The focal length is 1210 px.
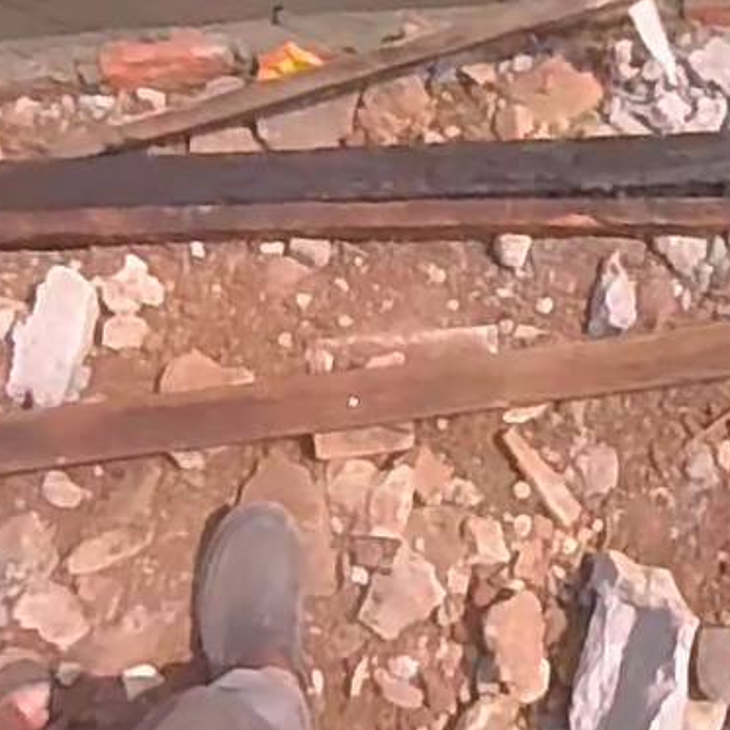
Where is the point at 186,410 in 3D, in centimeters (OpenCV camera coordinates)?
(-17.0, 4.4, 120.6)

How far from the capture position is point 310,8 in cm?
143.3

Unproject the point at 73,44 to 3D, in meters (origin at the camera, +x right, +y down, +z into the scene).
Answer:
(-0.327, -0.365, 1.434)

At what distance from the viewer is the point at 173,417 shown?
3.978ft

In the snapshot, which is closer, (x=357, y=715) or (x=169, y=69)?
(x=357, y=715)

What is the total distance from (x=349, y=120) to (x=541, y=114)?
0.753 ft

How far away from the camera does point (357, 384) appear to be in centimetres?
119.6

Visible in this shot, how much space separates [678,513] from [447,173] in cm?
46.9

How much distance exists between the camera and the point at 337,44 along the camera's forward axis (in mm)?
1456

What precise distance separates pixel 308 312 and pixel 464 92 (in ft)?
1.115

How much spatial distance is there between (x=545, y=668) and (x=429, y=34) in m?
0.728

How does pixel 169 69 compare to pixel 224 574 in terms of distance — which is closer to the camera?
pixel 224 574

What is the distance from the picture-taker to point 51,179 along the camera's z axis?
4.586ft

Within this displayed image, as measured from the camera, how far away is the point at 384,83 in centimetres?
144.0

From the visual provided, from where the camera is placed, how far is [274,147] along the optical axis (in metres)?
1.446

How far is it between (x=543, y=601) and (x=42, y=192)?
0.714 m

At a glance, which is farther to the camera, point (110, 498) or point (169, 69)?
point (169, 69)

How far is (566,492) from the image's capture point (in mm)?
1339

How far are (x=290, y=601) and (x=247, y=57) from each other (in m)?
0.655

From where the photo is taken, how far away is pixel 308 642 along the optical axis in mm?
1280

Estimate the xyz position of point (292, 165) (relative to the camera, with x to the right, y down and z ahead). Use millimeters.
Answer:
(-78, -223, 1378)
